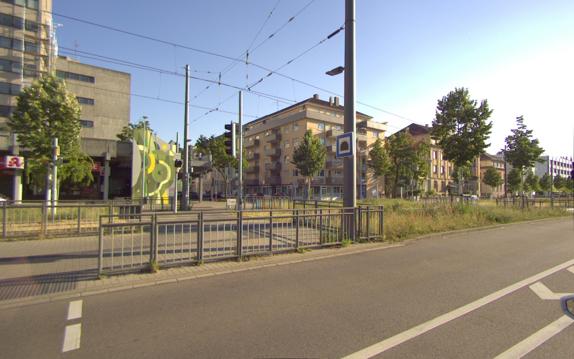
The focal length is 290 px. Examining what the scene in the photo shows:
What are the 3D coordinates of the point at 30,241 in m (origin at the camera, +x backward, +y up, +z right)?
(-6.96, -1.36, -6.11)

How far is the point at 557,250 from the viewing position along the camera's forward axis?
24.1 feet

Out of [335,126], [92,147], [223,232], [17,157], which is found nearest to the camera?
[223,232]

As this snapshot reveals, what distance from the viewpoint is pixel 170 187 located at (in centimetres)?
3551

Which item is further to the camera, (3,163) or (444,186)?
(444,186)

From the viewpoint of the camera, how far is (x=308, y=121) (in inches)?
2044

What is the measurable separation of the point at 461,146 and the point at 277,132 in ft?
148

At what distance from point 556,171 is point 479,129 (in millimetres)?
80910

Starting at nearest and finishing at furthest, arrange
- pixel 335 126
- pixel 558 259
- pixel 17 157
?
pixel 558 259, pixel 17 157, pixel 335 126

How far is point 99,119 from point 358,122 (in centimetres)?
4643

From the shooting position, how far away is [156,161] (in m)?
34.6

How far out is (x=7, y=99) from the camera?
36524 mm

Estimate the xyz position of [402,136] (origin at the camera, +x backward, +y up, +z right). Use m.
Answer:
(-59.52, 8.74, 22.87)

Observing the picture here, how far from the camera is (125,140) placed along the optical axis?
3317 centimetres

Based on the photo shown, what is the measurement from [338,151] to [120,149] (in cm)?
3214

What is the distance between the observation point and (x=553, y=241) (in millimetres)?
8477

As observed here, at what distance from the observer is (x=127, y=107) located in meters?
51.0

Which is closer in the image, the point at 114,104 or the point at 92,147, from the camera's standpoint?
the point at 92,147

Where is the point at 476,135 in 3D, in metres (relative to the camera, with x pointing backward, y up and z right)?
(-14.01, 2.10, 8.91)

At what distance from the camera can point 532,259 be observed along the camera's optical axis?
6.40 meters

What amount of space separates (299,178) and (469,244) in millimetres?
44795

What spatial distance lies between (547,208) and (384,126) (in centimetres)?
4310

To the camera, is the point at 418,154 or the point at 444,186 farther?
the point at 444,186
